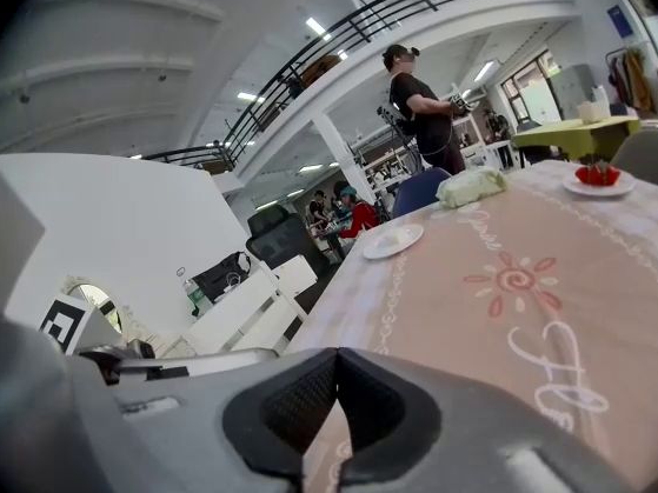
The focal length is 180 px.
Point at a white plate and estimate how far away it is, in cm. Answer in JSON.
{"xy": [393, 240], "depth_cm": 40.5}
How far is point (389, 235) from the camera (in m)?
0.428
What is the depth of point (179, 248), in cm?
121.7
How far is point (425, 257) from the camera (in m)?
0.286
